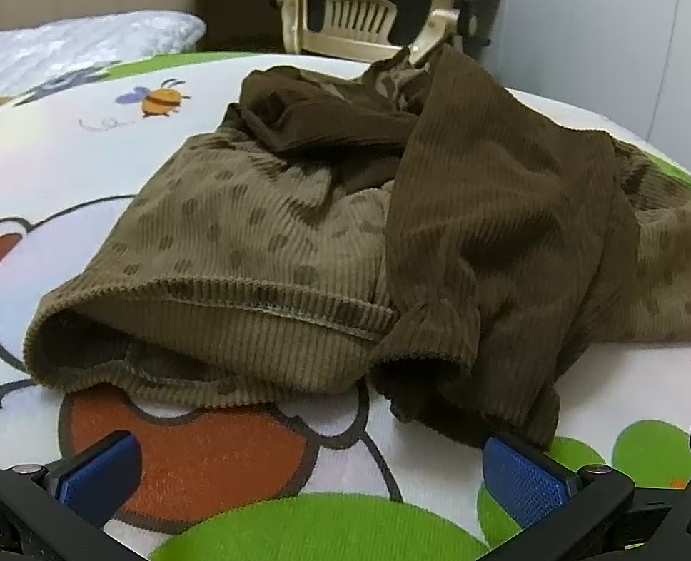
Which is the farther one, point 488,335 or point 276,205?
point 276,205

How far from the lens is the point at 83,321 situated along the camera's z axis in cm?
21.1

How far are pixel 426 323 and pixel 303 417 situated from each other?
67 mm

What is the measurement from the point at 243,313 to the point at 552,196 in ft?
0.561

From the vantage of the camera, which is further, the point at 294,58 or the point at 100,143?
the point at 294,58

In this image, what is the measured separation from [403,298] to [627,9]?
3.544 ft

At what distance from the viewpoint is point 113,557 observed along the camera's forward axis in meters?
0.063

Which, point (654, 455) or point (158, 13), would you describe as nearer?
point (654, 455)

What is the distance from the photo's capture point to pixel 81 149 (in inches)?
15.76

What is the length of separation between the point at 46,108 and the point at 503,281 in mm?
475

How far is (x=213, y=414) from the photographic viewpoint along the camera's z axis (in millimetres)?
208

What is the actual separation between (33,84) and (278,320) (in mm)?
674

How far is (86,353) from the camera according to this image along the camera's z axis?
0.209 meters

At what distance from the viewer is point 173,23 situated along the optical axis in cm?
103.1

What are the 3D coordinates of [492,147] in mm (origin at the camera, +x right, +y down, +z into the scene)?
(89, -80, 309)

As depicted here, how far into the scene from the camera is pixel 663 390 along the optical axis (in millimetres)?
238

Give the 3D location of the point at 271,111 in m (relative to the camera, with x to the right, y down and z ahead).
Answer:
(-0.055, -0.129, 0.392)

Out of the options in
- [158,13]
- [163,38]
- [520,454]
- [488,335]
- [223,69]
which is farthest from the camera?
[158,13]

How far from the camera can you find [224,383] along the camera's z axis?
0.688ft

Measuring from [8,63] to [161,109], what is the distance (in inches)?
23.16

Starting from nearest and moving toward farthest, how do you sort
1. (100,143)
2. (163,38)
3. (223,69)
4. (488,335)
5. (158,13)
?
(488,335) < (100,143) < (223,69) < (163,38) < (158,13)

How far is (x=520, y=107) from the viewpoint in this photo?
1.086ft

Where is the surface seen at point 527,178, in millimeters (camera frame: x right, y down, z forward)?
(101, -57, 282)
